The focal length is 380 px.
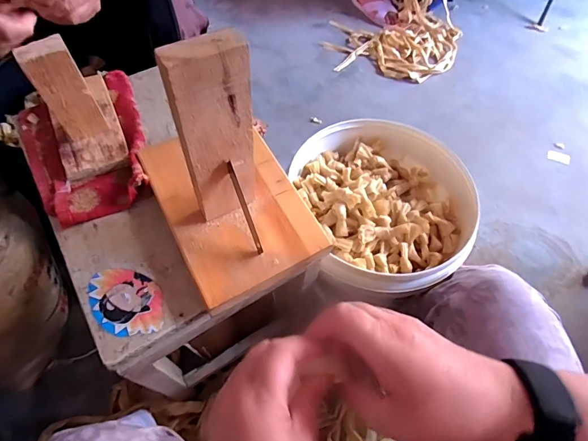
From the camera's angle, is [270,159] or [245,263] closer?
[245,263]

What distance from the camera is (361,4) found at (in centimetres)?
132.8

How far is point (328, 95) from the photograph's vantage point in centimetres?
113.4

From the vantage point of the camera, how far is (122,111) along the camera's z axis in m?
0.490

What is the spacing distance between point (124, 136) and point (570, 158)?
1.133m

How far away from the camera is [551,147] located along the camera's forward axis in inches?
41.86

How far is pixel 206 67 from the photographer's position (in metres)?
0.243

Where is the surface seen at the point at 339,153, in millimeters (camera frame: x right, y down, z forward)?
(82, -120, 677)

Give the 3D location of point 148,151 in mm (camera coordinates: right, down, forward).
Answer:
(-167, -79, 433)

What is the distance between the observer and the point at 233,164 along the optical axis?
1.108 feet

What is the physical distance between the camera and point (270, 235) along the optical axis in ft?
1.276

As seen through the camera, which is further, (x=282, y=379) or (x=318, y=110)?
(x=318, y=110)

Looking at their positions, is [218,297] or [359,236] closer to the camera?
[218,297]

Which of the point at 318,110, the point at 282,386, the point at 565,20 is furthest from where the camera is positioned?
the point at 565,20

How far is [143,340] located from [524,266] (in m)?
0.860

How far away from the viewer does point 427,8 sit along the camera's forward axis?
1282 millimetres

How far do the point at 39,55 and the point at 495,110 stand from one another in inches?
45.84

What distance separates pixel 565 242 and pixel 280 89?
86.9 cm

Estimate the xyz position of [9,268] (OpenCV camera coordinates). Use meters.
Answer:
(-0.425, 0.073, 0.564)

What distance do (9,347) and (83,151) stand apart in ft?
1.330

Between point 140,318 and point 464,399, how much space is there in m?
0.286

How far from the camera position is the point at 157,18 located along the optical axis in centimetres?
63.7

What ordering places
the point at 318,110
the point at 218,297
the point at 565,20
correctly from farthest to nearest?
the point at 565,20
the point at 318,110
the point at 218,297
